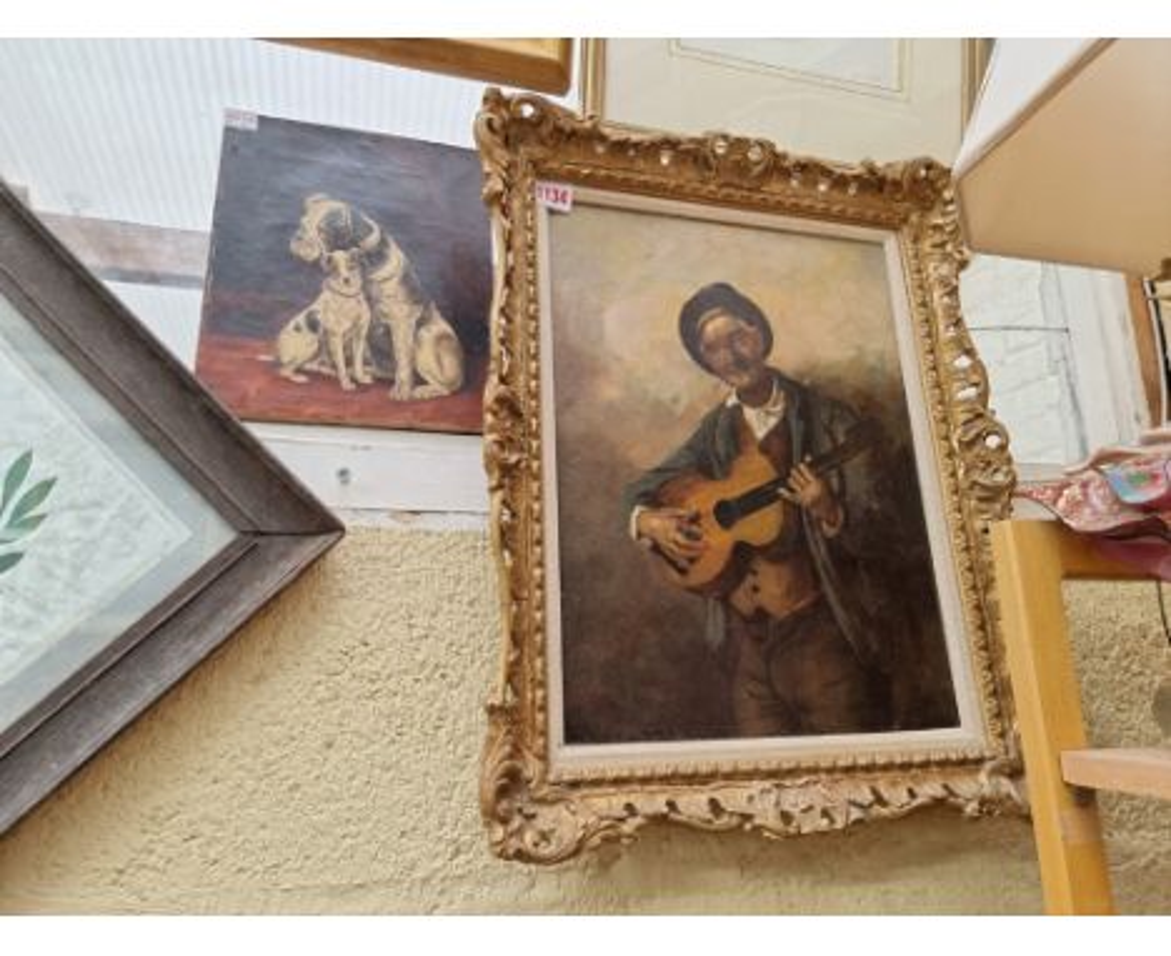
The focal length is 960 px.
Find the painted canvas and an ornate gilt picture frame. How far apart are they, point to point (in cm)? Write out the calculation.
Painted canvas: at (734, 484), depth ≈ 104.9 cm
Ornate gilt picture frame: at (731, 489), depth ≈ 104.7 cm
Gap in the image plane ≈ 0.6 cm
Depth gap = 104.9 - 104.7 = 0.2 cm
Total distance = √(gap in the image plane² + depth gap²) = √(0.6² + 0.2²) = 0.6 cm
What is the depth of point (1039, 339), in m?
1.297
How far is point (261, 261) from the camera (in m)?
1.045
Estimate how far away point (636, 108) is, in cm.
119.9
